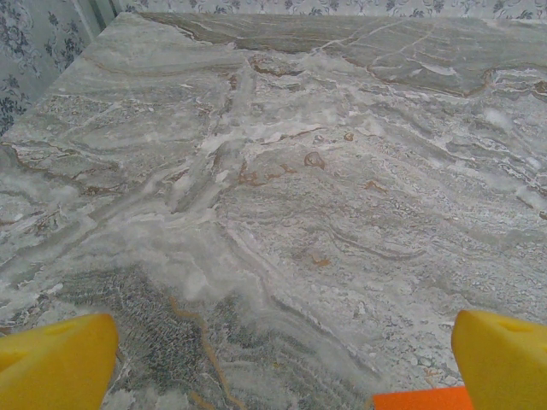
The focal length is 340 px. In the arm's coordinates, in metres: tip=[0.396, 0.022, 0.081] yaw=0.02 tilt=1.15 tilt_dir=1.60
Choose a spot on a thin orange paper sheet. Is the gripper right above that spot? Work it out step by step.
Thin orange paper sheet: at (450, 397)
Going straight down, the gripper lands at: (285, 385)
Gap right in the image ≈ 0.068 m
Gap up in the image ≈ -0.004 m
Image right, in the arm's axes = (cos(yaw), sin(yaw)) = (cos(0.02), sin(0.02)) = (1.000, 0.020)
Image up, in the arm's axes = (-sin(yaw), cos(yaw)) = (-0.020, 1.000)
Move = gap right × image right + gap up × image up = 0.068 × (1.000, 0.020) + (-0.004) × (-0.020, 1.000) = (0.068, -0.003) m
Goal = tip + move = (0.396, 0.022) + (0.068, -0.003) = (0.464, 0.019) m
Distance to move = √(0.068² + (-0.003)²) = 0.068 m
Lined up (within 0.02 m)? 0.068 ≥ 0.02, so no
